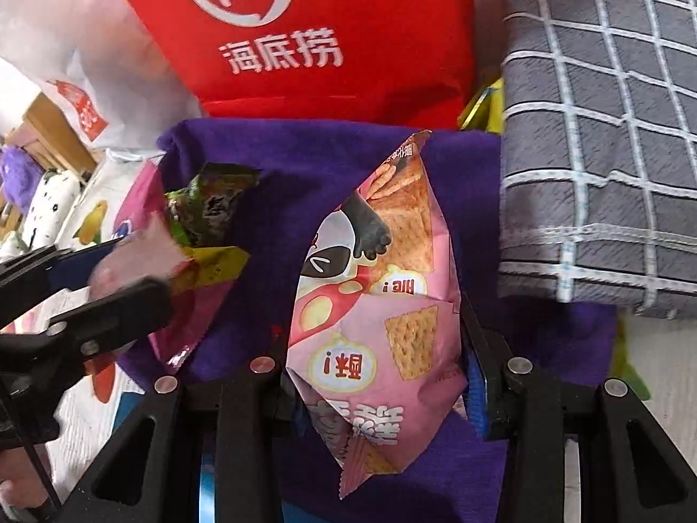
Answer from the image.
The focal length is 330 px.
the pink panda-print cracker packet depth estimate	8cm.
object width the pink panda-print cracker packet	5cm.
